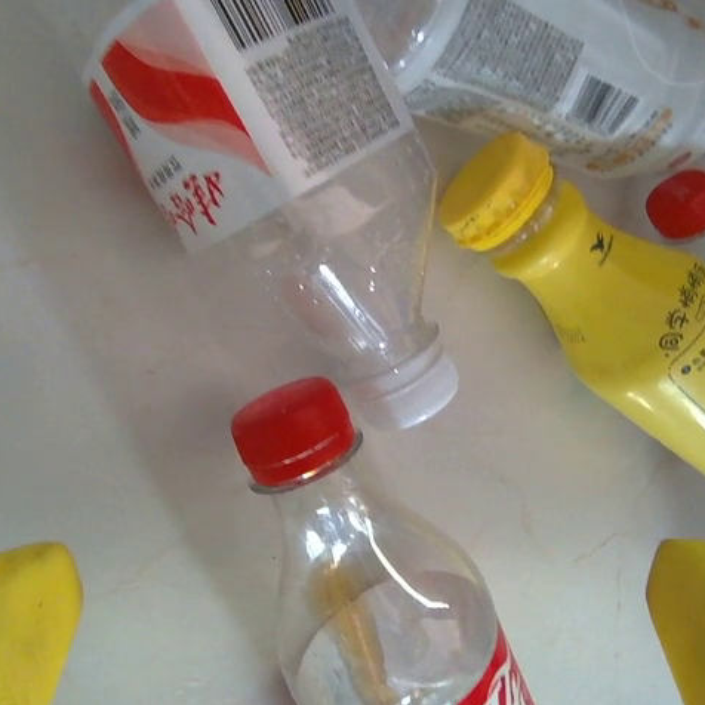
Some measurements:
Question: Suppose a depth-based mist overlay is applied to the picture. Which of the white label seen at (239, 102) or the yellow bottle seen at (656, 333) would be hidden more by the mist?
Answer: the yellow bottle

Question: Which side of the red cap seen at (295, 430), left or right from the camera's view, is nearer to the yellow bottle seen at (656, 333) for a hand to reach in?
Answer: right

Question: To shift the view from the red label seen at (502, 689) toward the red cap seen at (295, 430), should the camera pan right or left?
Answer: left

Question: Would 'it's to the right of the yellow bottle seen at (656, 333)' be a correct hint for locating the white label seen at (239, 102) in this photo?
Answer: no

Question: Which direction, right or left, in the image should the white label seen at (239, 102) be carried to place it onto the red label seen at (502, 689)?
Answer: right

